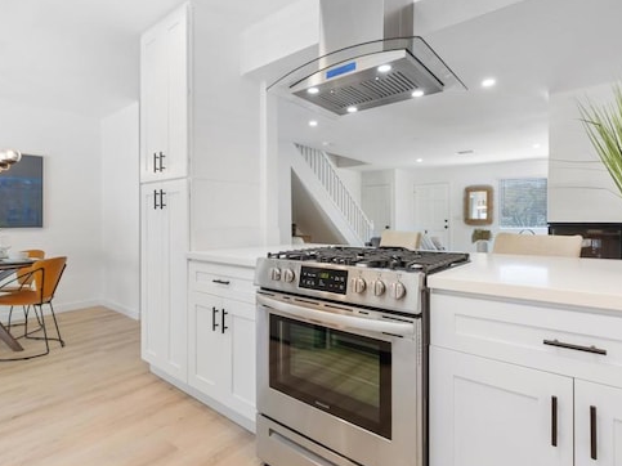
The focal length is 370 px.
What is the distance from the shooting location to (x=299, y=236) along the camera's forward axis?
6912 mm

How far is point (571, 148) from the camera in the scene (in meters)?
3.71

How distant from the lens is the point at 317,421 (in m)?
1.52

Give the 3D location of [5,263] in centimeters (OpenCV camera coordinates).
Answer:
(-247, 24, 292)

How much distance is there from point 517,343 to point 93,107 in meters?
4.58

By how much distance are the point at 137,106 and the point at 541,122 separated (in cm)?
507

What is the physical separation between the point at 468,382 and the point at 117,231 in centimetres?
419

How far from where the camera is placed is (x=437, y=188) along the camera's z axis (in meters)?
9.51

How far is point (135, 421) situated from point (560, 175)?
4.20 metres

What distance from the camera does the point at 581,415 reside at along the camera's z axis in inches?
42.0

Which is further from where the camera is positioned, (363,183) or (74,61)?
(363,183)

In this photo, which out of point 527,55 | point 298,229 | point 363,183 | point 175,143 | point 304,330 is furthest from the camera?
point 363,183

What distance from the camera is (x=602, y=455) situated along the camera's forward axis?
3.46 feet

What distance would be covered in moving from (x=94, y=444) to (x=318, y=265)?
1.46m

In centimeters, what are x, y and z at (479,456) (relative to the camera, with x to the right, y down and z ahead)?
(54, 71, 123)

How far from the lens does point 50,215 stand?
13.5 feet

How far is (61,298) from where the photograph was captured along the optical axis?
4201 millimetres

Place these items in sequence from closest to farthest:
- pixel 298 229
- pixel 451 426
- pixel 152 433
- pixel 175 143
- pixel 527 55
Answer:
pixel 451 426 < pixel 152 433 < pixel 175 143 < pixel 527 55 < pixel 298 229

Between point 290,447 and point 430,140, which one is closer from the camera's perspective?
point 290,447

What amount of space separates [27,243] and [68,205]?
590 mm

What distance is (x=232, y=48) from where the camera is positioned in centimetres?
248

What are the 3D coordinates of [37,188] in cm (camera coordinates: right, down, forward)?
(-303, -50, 398)

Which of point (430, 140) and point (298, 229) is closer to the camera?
point (430, 140)
